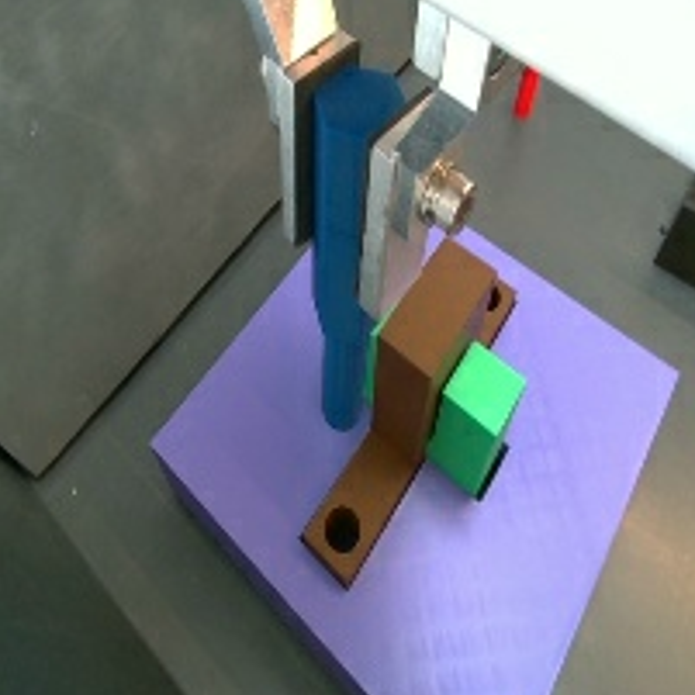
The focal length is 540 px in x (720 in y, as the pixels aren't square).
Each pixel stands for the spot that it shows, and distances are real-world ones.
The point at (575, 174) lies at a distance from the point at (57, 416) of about 452 mm.
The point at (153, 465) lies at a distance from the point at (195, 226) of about 145 mm.
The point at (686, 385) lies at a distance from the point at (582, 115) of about 228 mm.
